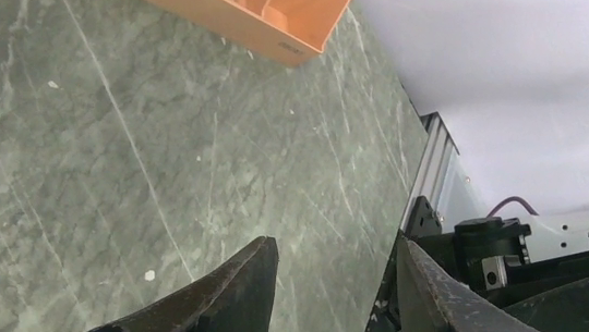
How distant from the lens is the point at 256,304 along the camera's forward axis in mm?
113

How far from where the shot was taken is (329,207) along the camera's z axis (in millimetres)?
486

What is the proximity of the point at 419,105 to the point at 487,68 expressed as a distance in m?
0.127

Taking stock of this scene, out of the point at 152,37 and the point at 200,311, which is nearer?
the point at 200,311

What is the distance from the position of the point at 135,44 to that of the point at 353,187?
27.4 cm

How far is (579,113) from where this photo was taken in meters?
0.672

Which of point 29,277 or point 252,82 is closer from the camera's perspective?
point 29,277

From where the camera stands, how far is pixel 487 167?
0.796m

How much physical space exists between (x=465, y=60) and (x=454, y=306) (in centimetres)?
68.1

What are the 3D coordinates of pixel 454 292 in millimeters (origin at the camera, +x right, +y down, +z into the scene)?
(32, 26, 91)

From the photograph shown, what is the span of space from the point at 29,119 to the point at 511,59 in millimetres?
614

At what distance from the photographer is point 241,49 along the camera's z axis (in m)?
0.444

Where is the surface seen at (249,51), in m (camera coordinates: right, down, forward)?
(-0.040, -0.106, 0.452)

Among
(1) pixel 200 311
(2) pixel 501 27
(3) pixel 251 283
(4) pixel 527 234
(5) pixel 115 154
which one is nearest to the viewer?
(1) pixel 200 311

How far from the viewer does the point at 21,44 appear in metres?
0.299

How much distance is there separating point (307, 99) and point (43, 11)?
0.255m

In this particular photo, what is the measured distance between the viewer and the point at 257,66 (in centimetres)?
45.6

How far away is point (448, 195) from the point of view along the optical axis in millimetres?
730

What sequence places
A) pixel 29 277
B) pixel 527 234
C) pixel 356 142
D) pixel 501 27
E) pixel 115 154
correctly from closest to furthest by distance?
pixel 29 277 < pixel 115 154 < pixel 527 234 < pixel 356 142 < pixel 501 27

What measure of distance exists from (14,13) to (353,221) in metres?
0.347

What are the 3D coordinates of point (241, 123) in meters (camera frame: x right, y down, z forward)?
(-0.044, -0.036, 0.420)

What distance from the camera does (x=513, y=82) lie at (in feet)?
2.249

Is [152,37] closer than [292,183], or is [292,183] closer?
[152,37]
